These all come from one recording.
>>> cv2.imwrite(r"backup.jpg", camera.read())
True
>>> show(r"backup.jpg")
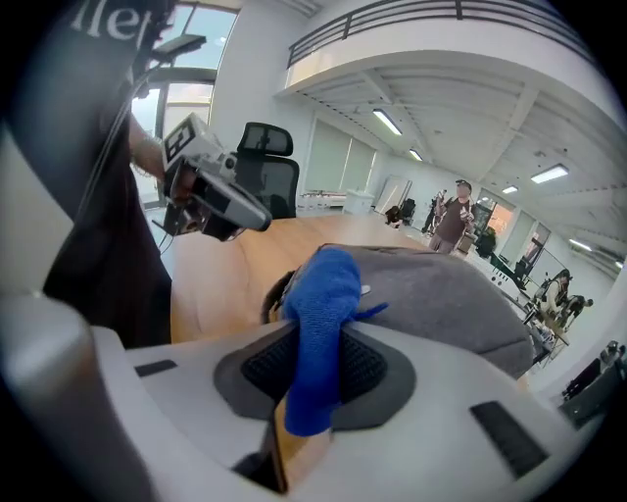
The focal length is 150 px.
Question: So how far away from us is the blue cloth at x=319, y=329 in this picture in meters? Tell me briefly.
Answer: Estimated at 0.087 m.

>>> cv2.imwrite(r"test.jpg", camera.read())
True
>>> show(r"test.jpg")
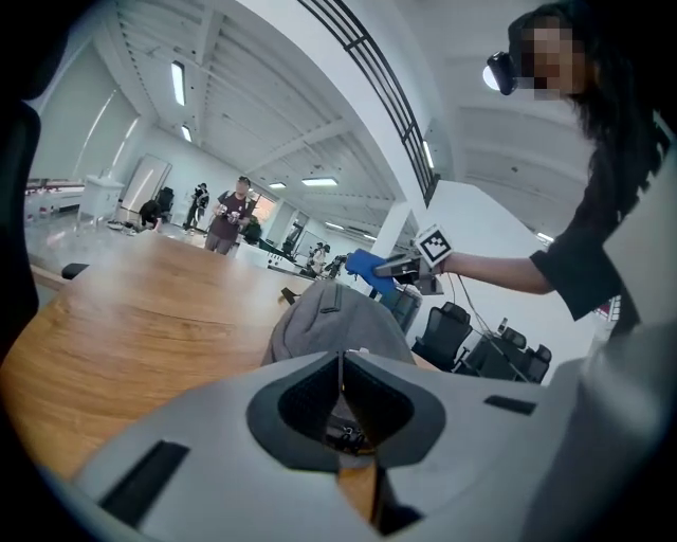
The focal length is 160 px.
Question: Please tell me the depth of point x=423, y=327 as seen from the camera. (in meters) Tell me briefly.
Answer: It's 2.508 m away.

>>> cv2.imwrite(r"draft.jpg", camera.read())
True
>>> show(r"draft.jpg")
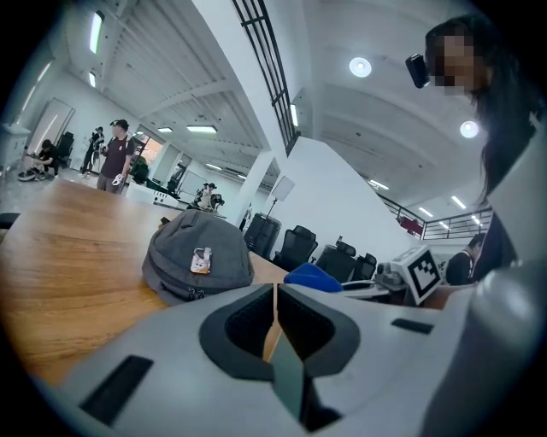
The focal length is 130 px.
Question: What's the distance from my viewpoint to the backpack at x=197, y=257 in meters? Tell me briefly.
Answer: Roughly 0.274 m from the viewpoint.

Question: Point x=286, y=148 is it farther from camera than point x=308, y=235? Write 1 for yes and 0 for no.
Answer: 1

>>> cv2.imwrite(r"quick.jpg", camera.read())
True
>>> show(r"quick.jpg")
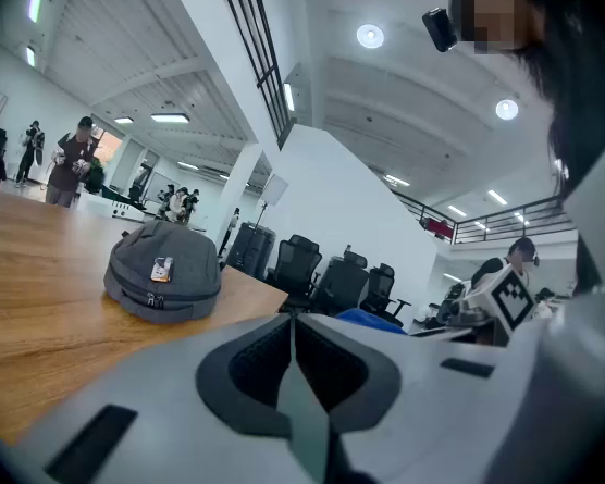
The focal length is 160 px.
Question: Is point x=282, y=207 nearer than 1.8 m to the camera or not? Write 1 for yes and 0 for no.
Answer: 0

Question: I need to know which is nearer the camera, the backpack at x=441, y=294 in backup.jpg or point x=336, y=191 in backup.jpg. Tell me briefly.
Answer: The backpack at x=441, y=294 in backup.jpg is closer.

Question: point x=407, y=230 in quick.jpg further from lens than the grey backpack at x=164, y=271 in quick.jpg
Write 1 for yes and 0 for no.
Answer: 1

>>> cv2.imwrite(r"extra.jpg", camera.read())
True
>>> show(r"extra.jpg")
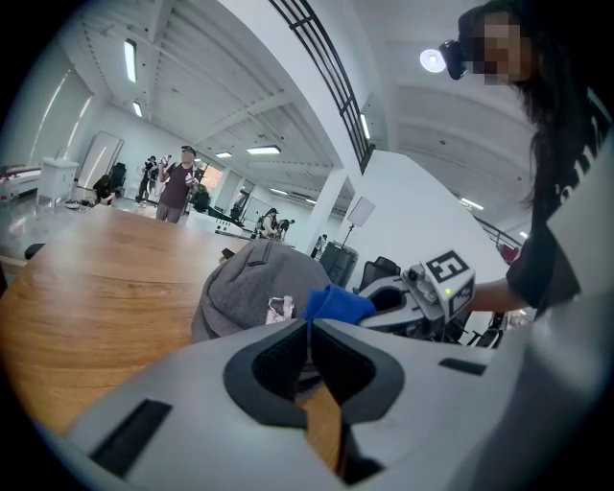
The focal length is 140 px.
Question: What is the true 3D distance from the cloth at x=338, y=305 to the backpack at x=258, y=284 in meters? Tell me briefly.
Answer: Best guess: 0.136 m.

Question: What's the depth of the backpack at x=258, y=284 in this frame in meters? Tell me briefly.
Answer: Close to 0.236 m.

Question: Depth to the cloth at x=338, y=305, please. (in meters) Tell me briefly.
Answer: Close to 0.184 m.

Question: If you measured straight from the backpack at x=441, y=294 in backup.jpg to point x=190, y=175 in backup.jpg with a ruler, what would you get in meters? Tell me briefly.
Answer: Roughly 0.350 m.

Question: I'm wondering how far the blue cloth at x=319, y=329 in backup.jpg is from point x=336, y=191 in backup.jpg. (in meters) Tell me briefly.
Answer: 5.495 m or so.

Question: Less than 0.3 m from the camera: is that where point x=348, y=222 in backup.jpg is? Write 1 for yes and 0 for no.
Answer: 0

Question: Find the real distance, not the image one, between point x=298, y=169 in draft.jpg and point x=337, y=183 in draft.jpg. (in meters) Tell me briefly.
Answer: They're about 1.069 m apart.

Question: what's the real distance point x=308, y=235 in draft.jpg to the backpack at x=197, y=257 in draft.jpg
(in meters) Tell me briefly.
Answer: 2.140 m

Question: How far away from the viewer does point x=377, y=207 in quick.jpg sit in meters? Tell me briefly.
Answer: Roughly 3.173 m.

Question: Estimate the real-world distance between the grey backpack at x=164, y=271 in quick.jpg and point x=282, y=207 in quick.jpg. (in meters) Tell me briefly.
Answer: About 2.987 m, straight-line.

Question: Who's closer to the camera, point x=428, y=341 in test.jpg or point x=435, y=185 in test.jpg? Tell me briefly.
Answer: It's point x=428, y=341 in test.jpg.

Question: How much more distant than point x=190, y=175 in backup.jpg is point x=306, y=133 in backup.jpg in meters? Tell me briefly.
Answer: by 3.163 m

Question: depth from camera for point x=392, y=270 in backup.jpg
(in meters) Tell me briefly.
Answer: It's roughly 0.214 m from the lens.

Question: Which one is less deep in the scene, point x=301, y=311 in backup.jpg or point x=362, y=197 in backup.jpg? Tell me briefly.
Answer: Point x=301, y=311 in backup.jpg is nearer the lens.

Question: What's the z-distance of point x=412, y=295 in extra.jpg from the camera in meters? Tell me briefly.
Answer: Its depth is about 0.191 m.

